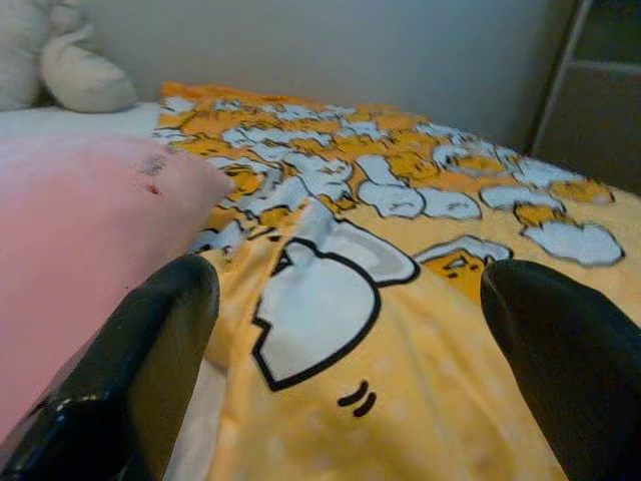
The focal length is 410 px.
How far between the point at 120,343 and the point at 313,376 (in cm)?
19.2

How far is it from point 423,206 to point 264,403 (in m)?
0.417

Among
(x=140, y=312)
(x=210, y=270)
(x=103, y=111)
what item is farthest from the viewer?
(x=103, y=111)

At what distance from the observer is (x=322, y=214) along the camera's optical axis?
332mm

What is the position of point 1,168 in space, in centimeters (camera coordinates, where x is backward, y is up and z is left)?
(-27.8, 4.7, 22.0)

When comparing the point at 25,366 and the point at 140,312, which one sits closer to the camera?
the point at 140,312

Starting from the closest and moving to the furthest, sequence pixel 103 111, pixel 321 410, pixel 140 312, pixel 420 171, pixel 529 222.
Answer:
pixel 140 312, pixel 321 410, pixel 529 222, pixel 420 171, pixel 103 111

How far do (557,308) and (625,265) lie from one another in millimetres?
503

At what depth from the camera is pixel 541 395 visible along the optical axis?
0.082m

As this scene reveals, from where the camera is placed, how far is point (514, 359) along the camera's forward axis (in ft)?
0.305

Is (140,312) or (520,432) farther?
(520,432)

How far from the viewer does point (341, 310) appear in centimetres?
27.2

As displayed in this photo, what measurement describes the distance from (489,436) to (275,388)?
125mm

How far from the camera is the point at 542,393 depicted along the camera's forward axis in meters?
0.082

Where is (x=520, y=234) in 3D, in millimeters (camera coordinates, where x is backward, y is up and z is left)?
(-521, 3, -258)

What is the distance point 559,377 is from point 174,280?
7.7cm

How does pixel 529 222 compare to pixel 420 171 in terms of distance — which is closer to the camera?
pixel 529 222

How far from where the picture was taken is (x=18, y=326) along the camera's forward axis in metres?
0.191

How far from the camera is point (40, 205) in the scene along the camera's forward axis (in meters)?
0.250

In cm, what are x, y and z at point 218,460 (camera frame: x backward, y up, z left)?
(-22.4, -12.3, 5.6)

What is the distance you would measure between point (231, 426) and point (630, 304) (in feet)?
1.296

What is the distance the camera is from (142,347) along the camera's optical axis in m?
0.063

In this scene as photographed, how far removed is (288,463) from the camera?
0.226 metres
